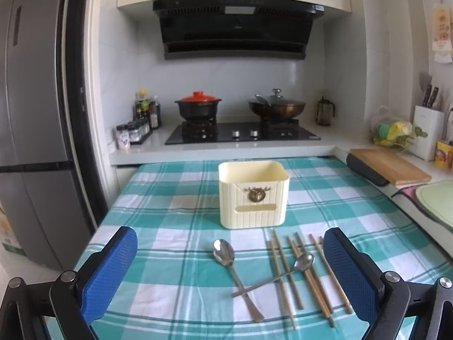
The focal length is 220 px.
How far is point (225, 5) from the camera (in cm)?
89.7
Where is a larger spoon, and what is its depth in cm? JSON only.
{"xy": [223, 253], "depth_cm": 42.2}
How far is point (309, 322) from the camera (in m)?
0.27
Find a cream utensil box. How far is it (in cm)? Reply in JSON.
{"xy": [253, 189], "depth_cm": 48.1}
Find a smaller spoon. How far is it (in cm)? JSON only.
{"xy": [305, 261], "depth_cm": 38.2}
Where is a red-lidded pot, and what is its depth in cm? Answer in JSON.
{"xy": [199, 106], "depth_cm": 107.4}
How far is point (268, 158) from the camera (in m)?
0.94
